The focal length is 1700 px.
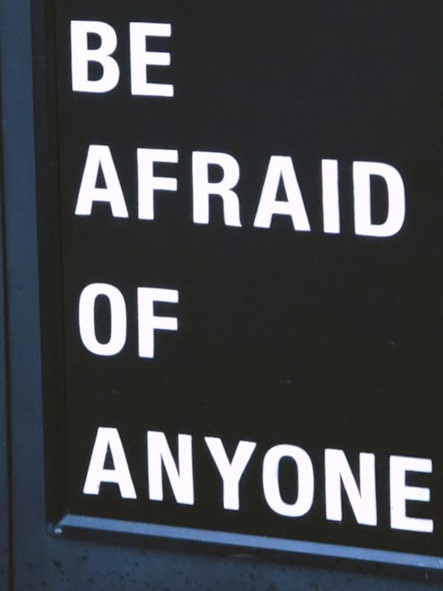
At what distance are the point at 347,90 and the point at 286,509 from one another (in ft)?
1.79

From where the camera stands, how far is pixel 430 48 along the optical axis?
78.0 inches

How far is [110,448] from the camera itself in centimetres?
223

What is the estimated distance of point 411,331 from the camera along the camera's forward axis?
208 centimetres

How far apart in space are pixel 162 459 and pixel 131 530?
0.35 feet

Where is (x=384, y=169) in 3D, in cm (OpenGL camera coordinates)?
(20, 15, -203)

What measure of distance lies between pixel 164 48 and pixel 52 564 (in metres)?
0.71

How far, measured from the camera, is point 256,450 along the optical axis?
85.7 inches

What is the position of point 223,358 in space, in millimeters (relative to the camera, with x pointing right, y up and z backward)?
(2, -79, -2162)

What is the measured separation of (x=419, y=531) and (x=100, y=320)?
19.0 inches

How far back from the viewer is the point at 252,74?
6.73 ft

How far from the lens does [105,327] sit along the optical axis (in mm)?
2191

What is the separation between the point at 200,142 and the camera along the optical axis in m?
2.09

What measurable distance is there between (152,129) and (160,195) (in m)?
0.08

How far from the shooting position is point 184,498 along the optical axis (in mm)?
2221

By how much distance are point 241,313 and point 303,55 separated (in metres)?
0.34

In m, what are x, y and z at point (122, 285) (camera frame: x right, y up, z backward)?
(-0.13, 0.01, -2.17)

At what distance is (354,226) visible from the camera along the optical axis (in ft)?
6.78
